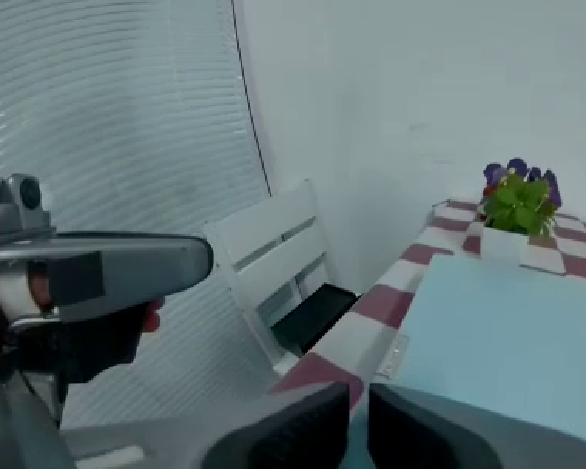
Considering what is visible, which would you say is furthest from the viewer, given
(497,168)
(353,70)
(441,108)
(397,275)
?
(353,70)

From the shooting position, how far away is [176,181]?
1.681ft

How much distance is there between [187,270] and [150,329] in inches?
2.67

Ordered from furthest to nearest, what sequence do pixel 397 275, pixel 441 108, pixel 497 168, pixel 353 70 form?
pixel 353 70
pixel 441 108
pixel 397 275
pixel 497 168

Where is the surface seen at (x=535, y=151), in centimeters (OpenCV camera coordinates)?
(53.7, -22.5, 34.9)

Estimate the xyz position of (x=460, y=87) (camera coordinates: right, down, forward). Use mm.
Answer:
(377, -385, 439)

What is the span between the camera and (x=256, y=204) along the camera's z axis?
60.0cm

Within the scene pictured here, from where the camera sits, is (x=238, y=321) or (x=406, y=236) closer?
(x=238, y=321)

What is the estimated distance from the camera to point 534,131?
13.35 inches

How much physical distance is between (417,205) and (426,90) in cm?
33.3

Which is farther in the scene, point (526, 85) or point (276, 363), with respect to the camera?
point (276, 363)

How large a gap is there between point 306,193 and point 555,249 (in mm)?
628

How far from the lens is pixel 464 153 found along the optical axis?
1.604 feet

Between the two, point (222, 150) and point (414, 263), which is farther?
point (222, 150)

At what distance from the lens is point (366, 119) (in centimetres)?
67.2

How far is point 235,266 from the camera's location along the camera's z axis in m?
0.561

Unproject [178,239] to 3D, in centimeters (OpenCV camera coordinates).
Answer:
(-6.2, 0.2, 12.7)

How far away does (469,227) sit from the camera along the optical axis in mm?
380

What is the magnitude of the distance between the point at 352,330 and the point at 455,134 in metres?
0.569

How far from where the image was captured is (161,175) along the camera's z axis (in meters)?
0.490

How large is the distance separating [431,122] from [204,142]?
561mm

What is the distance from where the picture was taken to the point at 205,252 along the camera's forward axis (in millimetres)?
135

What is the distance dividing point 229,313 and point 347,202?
54.7 cm
